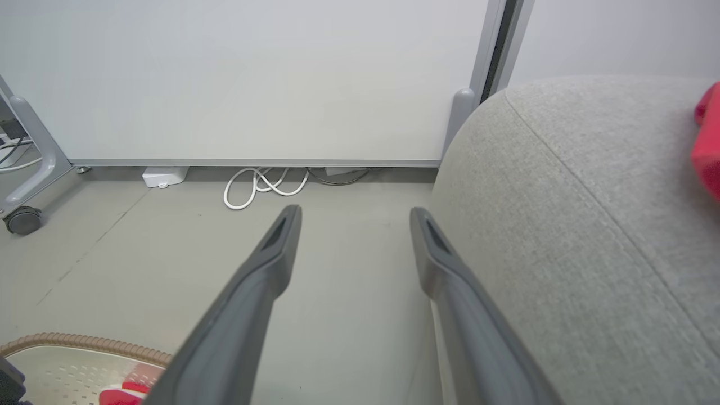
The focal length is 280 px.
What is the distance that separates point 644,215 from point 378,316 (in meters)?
0.381

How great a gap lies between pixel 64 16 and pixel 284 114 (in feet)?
1.388

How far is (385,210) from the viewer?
628mm

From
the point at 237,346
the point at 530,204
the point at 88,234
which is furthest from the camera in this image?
the point at 88,234

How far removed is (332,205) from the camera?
2.114ft

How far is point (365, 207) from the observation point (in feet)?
2.092

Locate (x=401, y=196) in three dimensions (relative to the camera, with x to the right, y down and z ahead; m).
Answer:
(0.106, -0.012, 0.665)

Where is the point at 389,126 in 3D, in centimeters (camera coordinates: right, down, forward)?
(6.9, -16.0, 58.5)

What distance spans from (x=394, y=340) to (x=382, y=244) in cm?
18.7

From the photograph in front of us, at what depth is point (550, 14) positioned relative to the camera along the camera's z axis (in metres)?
0.439

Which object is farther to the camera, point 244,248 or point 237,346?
point 244,248

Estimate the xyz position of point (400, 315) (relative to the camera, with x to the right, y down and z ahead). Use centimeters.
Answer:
(6.9, 18.2, 44.0)

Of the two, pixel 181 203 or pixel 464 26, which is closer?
pixel 464 26

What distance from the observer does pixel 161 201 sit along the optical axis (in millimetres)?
659

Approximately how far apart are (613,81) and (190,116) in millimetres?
683

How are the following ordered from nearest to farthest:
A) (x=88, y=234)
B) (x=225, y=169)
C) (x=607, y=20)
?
(x=607, y=20)
(x=88, y=234)
(x=225, y=169)

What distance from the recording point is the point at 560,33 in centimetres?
45.6

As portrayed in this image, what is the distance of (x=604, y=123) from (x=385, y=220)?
45.6 centimetres

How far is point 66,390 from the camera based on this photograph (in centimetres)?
29.2

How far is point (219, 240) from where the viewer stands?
0.562 meters

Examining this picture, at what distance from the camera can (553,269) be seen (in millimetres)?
134

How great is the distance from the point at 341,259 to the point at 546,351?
420 mm

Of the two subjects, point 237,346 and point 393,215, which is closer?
point 237,346
